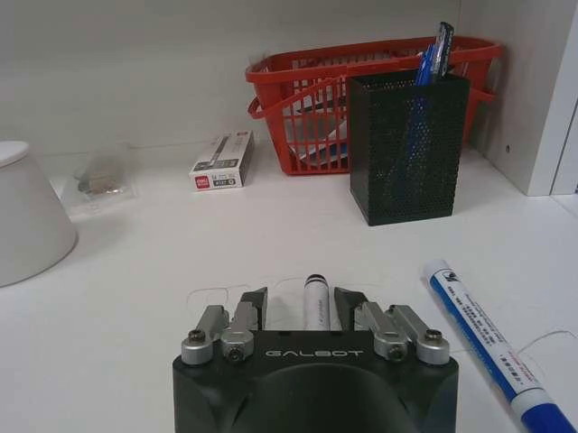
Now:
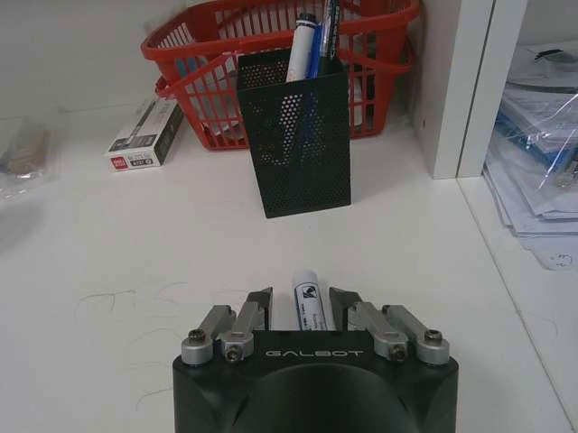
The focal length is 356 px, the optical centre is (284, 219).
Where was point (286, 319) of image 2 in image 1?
[422, 309]
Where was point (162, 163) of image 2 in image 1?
[243, 185]
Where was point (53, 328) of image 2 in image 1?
[164, 318]
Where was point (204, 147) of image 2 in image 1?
[284, 172]
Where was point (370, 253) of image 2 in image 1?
[488, 254]
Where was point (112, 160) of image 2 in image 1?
[196, 179]
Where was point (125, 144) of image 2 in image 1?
[208, 166]
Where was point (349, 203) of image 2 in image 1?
[450, 214]
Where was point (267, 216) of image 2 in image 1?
[369, 224]
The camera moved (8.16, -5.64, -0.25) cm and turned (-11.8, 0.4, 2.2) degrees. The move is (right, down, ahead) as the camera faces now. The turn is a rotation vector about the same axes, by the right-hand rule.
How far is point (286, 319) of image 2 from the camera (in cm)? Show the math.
Match in image 1: (422, 309)
Lens distortion: small
Corrected for the turn = (422, 309) rotated by (11.8, -0.4, -2.2) degrees = (417, 229)
Shift in x = 417 - 286 = 131 px
Pixels from centre = 417 - 284 = 133 px
Depth = (focal length * move right - pixels from centre * move ahead) / shift = (356 * 8.16 - 133 * (-0.25)) / 131 = (2904.96 - (-33.25)) / 131 = 2938.21 / 131 = 22.4 cm
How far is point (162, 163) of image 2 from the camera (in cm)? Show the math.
Match in image 1: (243, 185)
Lens distortion: small
Corrected for the turn = (243, 185) rotated by (11.8, -0.4, -2.2) degrees = (236, 110)
Shift in x = 236 - 162 = 74 px
Pixels from centre = 236 - 284 = -48 px
Depth = (focal length * move right - pixels from centre * move ahead) / shift = (356 * 8.16 - (-48) * (-0.25)) / 74 = (2904.96 - 12) / 74 = 2892.96 / 74 = 39.1 cm
